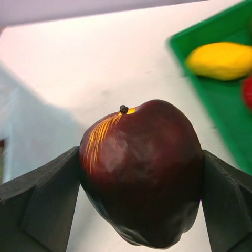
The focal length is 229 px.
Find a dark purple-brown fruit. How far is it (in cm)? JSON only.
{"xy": [144, 168], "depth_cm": 10.6}
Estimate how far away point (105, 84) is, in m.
0.515
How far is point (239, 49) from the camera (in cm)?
37.4
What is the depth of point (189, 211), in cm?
12.3
